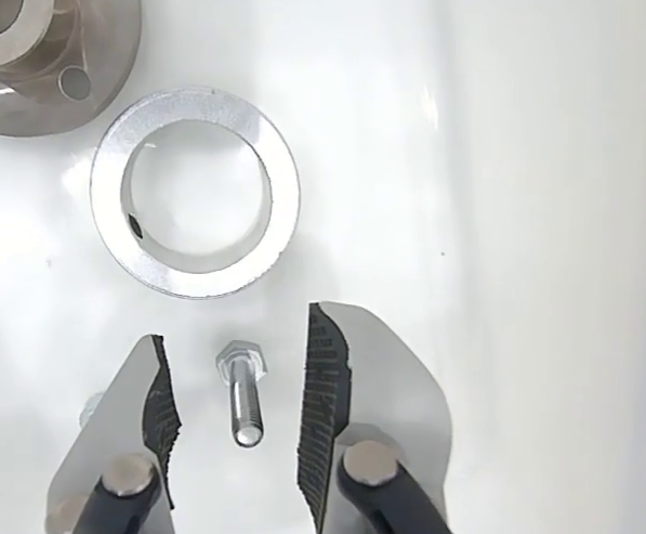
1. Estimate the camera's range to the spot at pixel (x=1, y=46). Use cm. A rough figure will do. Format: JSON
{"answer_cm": 10}
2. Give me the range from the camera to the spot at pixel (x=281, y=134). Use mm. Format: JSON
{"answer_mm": 144}
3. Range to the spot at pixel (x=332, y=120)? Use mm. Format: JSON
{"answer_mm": 146}
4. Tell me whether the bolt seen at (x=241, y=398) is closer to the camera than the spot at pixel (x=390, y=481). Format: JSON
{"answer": false}
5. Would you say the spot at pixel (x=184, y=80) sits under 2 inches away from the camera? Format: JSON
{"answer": false}
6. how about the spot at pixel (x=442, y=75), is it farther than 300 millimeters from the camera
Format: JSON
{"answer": false}
